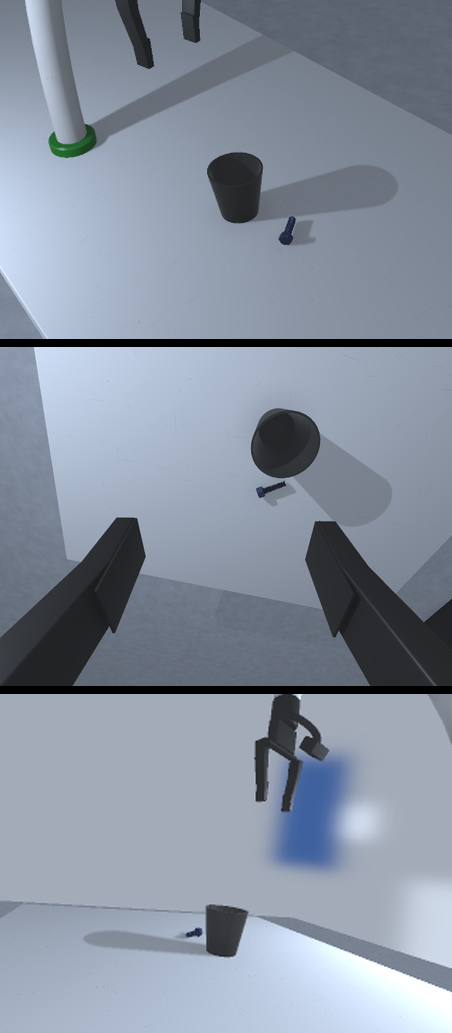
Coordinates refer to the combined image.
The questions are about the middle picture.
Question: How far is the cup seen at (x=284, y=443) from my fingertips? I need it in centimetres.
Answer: About 32.8 cm.

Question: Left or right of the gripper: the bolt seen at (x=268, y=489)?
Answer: Looks like right.

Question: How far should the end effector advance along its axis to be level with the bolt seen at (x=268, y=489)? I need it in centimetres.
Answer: Around 30.0 cm to go.

